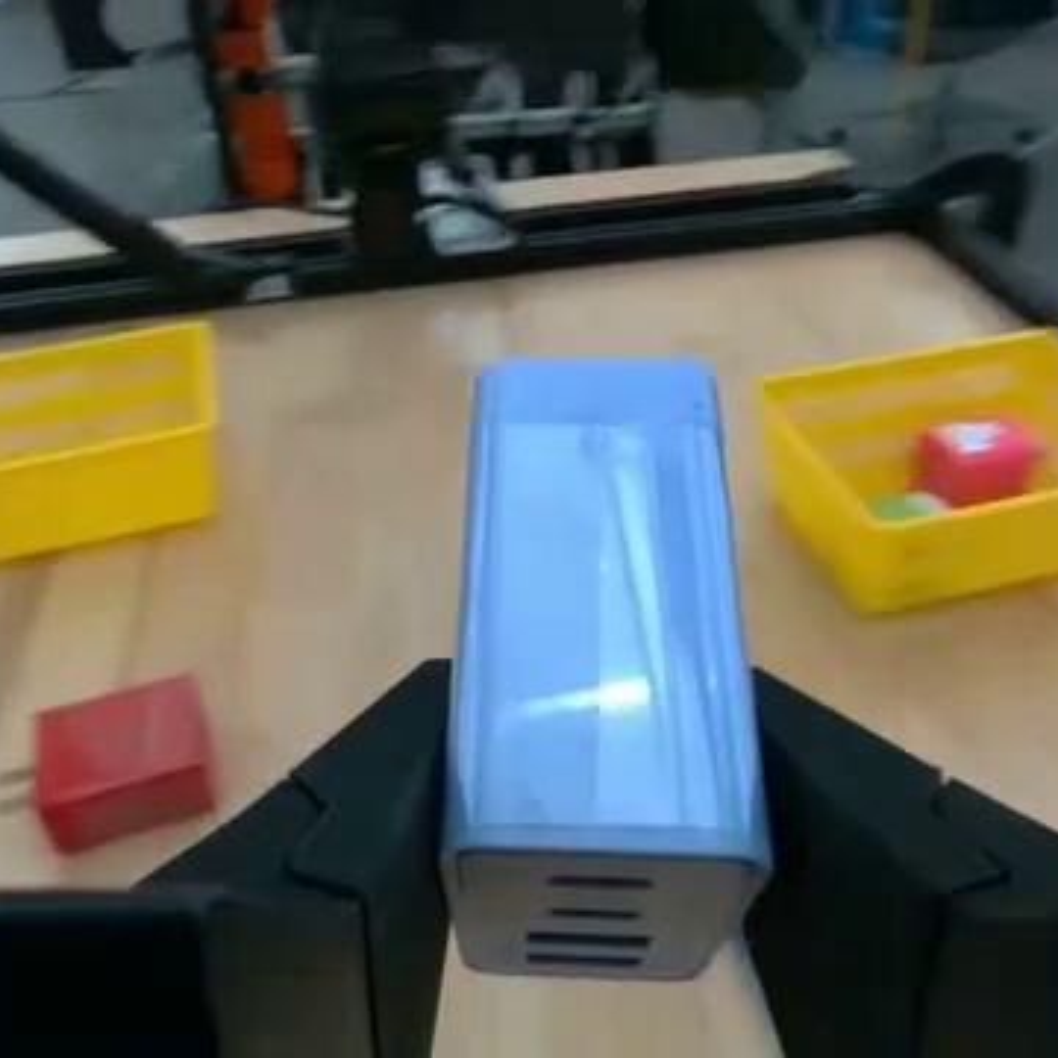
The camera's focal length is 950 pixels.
how far away is the pale blue block near column 603, row 636 from the camera in this shot
A) 83 mm
B) 159 mm
A
The length of the pale blue block near column 603, row 636 is what?
A) 126 mm
B) 63 mm
B
Does the pale blue block near column 603, row 636 have a width larger than 10 mm?
A) No
B) Yes
B
